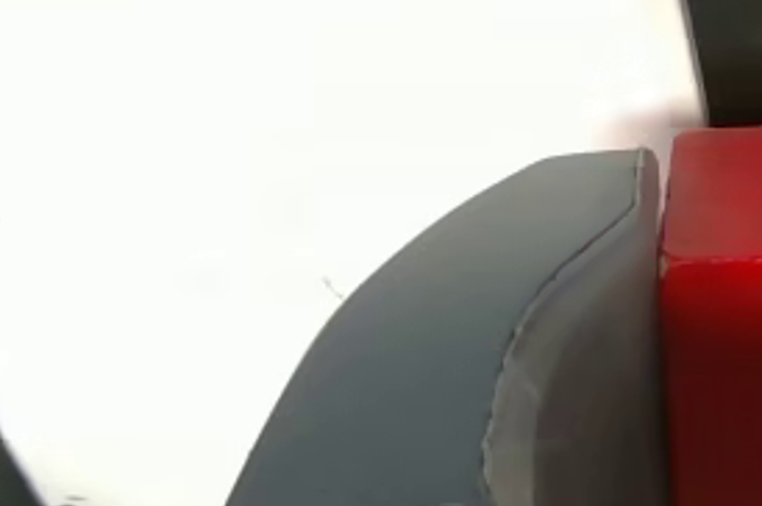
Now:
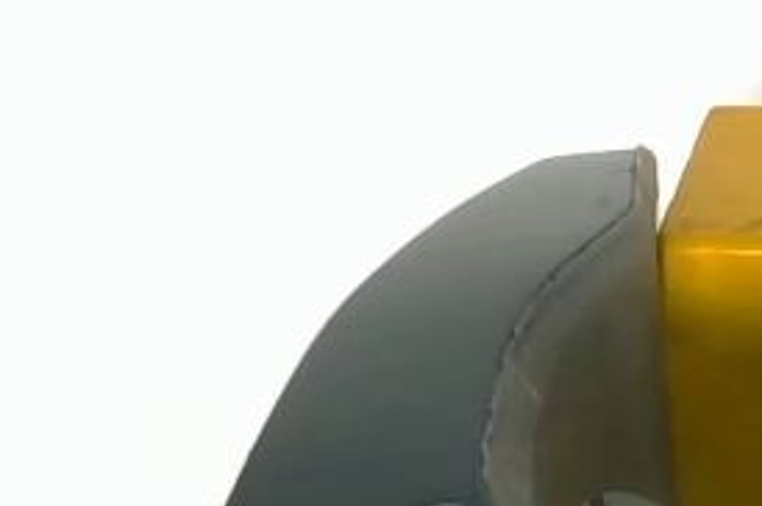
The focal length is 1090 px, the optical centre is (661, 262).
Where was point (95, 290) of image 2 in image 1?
out of view
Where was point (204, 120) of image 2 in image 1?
out of view
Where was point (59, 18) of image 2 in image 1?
out of view
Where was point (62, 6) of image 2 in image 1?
out of view
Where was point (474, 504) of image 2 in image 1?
on the gripper
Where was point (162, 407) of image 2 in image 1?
out of view
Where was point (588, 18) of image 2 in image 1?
out of view
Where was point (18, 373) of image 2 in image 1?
out of view
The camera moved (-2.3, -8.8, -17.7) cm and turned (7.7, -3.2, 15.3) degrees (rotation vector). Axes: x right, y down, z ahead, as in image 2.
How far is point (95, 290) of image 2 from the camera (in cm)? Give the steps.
Match in image 1: out of view, so can't triangulate
Estimated depth ≈ 33.8 cm
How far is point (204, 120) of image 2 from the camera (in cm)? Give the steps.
Match in image 1: out of view, so can't triangulate
Estimated depth ≈ 30.8 cm
